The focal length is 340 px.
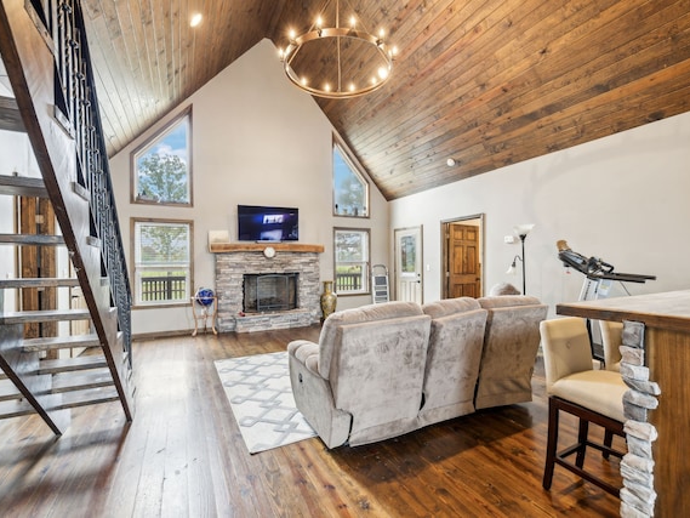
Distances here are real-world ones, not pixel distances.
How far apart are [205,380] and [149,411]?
832mm

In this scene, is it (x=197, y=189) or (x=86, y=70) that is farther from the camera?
(x=197, y=189)

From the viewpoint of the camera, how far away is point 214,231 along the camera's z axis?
21.5 feet

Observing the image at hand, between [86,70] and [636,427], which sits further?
[86,70]

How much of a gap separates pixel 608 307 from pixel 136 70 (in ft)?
16.5

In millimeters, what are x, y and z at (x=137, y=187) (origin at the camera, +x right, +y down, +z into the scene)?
(-3629, -1256, 6117)

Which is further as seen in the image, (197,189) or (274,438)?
(197,189)

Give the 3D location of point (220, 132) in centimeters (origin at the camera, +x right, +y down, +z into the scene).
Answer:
(-239, -243, 665)

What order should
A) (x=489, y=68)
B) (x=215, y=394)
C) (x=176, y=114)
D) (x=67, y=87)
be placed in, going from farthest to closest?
1. (x=176, y=114)
2. (x=489, y=68)
3. (x=215, y=394)
4. (x=67, y=87)

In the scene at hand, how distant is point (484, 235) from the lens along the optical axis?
585 cm

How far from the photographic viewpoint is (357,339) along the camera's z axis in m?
2.15

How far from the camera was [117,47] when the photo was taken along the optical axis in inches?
135

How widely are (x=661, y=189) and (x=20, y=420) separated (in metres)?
6.63

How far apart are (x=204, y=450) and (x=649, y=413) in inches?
102

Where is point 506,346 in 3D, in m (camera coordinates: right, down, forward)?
(1.34, 0.72, 2.76)

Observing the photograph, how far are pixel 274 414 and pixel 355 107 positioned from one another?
5.62 m

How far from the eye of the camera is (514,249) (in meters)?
5.35

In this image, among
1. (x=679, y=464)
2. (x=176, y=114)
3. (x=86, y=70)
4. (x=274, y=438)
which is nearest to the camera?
(x=679, y=464)

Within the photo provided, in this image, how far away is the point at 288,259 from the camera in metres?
6.97

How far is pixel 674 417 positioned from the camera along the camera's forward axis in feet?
4.02

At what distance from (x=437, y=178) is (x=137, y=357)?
5870 millimetres

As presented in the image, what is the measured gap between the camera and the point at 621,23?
312cm

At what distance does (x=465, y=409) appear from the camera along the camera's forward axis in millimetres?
2750
